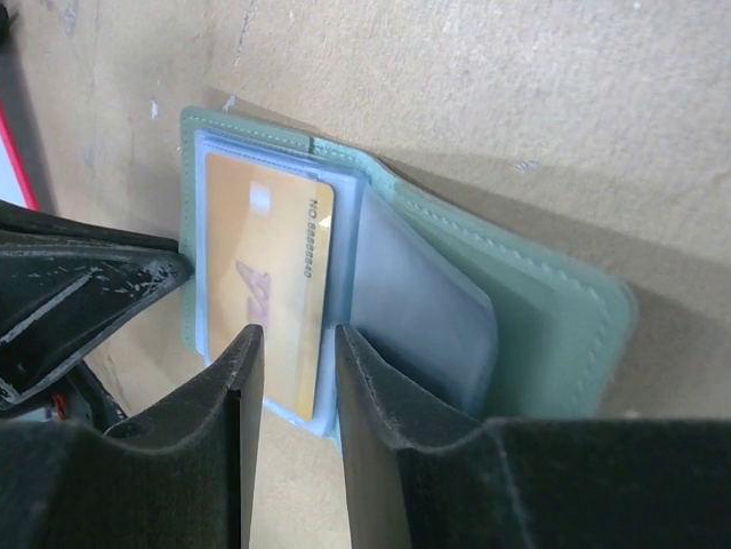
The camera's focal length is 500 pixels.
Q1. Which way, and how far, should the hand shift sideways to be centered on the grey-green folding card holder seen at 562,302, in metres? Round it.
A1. Right 0.06 metres

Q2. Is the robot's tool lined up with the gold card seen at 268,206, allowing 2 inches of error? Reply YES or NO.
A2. YES

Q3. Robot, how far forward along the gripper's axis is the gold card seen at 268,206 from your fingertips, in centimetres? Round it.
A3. Roughly 4 centimetres

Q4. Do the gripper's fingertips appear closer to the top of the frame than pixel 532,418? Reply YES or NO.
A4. YES

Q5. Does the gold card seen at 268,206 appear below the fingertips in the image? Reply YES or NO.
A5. NO

